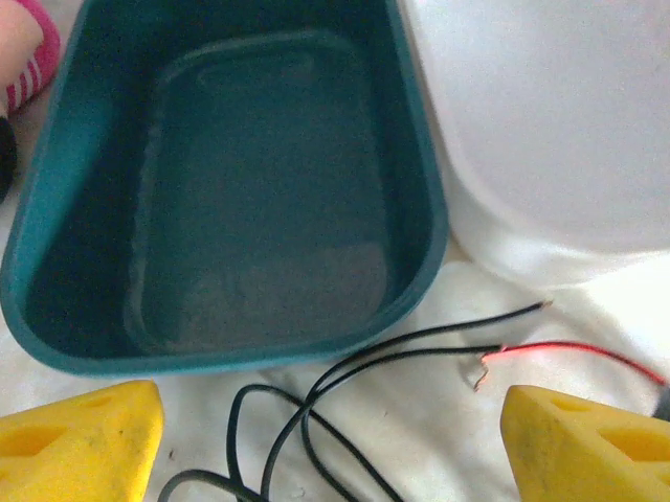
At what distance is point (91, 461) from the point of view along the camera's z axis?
69mm

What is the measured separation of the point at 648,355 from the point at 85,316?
246 mm

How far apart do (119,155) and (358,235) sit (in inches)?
5.54

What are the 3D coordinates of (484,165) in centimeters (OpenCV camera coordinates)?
(8.5, -4.8, 22.2)

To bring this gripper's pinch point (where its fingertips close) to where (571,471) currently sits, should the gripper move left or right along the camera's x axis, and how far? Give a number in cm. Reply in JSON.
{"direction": "right", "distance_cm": 4.0}

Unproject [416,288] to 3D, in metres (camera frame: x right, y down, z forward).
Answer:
(0.027, 0.010, 0.128)

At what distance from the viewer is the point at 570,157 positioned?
219 mm

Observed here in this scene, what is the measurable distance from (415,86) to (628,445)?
0.459 feet

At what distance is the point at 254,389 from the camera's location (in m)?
0.185

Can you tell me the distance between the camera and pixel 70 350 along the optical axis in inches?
5.76

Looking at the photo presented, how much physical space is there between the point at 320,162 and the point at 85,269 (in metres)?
0.131

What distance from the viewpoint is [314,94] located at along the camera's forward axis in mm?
256

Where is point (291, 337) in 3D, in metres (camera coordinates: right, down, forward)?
(-0.017, 0.039, 0.192)

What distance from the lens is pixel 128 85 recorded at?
0.789 ft

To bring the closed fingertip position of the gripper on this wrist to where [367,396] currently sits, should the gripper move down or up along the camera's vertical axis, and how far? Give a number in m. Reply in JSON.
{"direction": "down", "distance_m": 0.028}

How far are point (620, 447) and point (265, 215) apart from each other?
181 millimetres

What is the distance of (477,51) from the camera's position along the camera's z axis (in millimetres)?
259

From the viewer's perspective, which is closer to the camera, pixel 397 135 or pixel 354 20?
pixel 397 135

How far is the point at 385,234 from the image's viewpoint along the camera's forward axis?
20.8 centimetres

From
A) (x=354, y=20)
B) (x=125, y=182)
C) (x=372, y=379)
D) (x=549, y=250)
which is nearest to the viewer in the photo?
(x=549, y=250)

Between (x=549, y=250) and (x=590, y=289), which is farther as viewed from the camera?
(x=590, y=289)

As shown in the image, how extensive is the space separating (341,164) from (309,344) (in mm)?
132

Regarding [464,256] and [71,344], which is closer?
[71,344]

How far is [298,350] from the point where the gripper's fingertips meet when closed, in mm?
32

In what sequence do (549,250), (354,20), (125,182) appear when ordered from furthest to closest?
(354,20) > (125,182) > (549,250)

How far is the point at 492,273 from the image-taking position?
0.648 feet

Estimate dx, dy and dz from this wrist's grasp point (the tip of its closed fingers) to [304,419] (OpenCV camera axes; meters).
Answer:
(-0.011, 0.037, 0.082)
